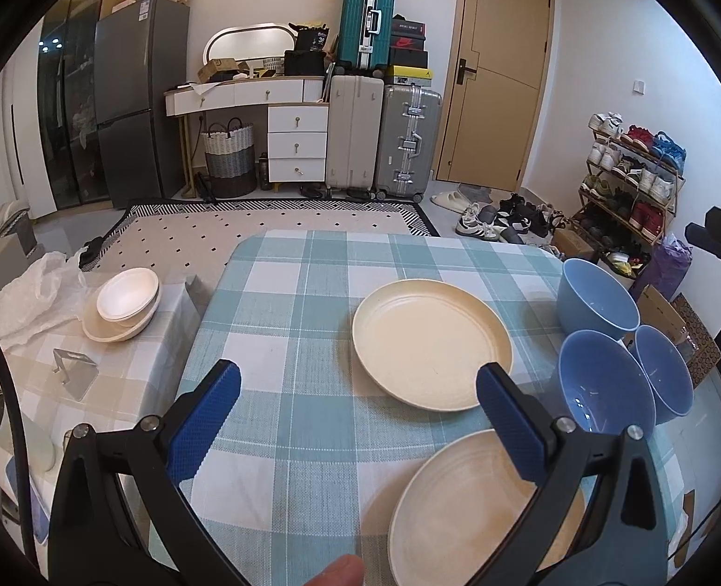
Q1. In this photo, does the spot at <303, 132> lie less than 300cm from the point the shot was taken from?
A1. Yes.

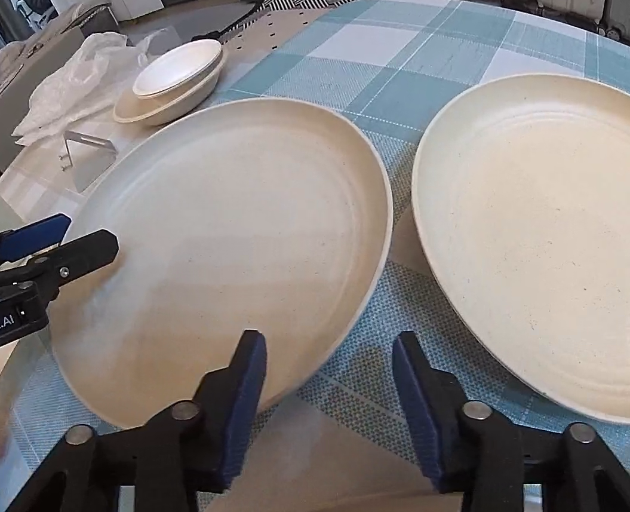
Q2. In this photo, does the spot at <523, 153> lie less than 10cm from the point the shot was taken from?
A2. No.

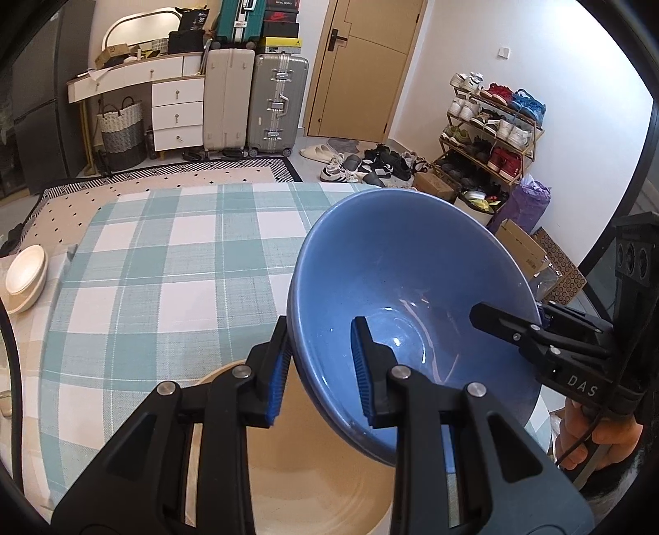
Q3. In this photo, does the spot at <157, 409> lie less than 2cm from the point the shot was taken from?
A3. No.

